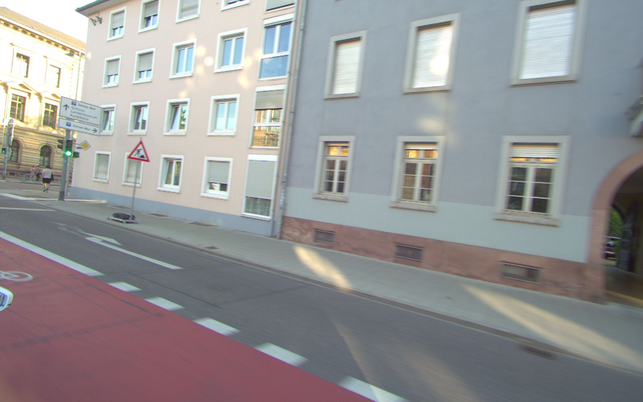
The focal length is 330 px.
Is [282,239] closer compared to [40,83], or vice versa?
[282,239]

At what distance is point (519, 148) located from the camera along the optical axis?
340 inches

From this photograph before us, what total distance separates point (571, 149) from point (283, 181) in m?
8.70

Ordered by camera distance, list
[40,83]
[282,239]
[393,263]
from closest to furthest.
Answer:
[393,263] → [282,239] → [40,83]

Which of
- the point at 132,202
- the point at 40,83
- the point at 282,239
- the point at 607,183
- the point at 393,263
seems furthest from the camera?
the point at 40,83

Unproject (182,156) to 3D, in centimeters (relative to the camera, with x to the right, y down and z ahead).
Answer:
(-664, -241, 1556)

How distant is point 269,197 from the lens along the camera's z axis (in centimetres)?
1288

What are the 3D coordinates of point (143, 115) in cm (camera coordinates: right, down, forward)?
(-960, -488, 1764)

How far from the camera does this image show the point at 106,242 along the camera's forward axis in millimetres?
8448

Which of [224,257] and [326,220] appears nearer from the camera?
[224,257]

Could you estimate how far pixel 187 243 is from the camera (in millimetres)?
9618

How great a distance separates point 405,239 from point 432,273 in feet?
4.15

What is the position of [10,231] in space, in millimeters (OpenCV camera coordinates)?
(-7586, 515, 8027)

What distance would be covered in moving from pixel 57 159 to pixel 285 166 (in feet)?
139

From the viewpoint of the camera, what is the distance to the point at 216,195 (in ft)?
46.7

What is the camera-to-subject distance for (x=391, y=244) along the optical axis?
10.1 m

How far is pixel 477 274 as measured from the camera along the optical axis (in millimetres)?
8851

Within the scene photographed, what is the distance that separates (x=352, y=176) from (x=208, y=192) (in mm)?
7149

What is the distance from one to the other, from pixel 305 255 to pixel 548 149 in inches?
273

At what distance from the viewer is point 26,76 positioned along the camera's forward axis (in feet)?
125

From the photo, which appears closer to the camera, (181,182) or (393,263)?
(393,263)

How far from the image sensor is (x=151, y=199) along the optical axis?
1666 cm

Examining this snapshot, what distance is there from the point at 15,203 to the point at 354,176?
14.6m
